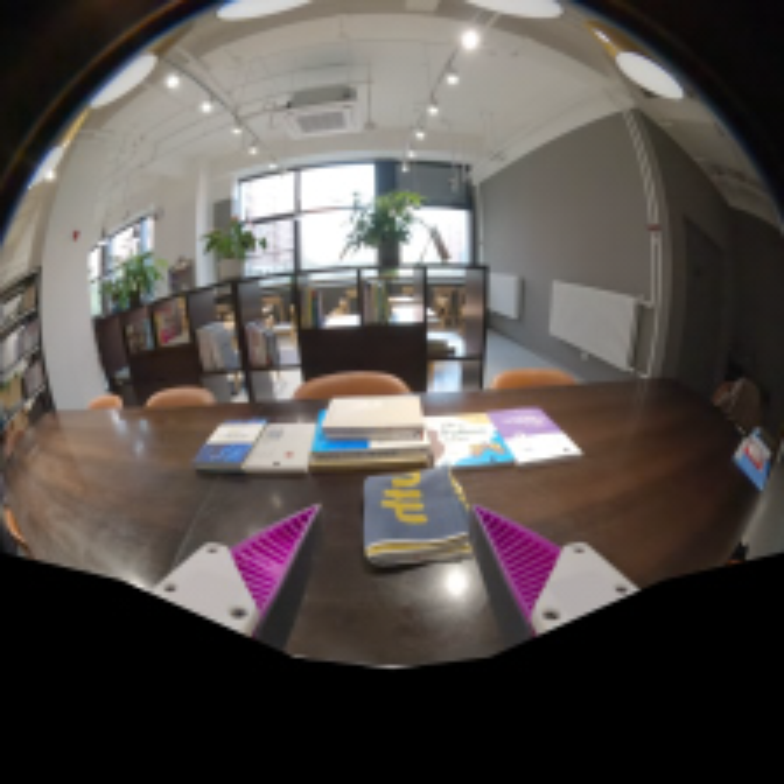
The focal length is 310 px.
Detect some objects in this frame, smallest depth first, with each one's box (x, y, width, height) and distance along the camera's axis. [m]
- blue white book: [312, 410, 118, 52]; 0.656 m
- blue white book: [192, 416, 74, 56]; 0.677 m
- white book: [322, 396, 102, 45]; 0.697 m
- purple white book: [486, 410, 95, 56]; 0.710 m
- white book: [242, 424, 73, 48]; 0.721 m
- orange chair: [147, 385, 70, 25]; 1.045 m
- orange chair: [294, 371, 116, 28]; 1.082 m
- orange chair: [490, 368, 88, 20]; 1.105 m
- green potted plant: [340, 192, 84, 74]; 1.584 m
- green potted plant: [203, 217, 63, 63]; 1.679 m
- white radiator: [550, 280, 90, 91]; 2.456 m
- white radiator: [486, 273, 36, 45]; 4.697 m

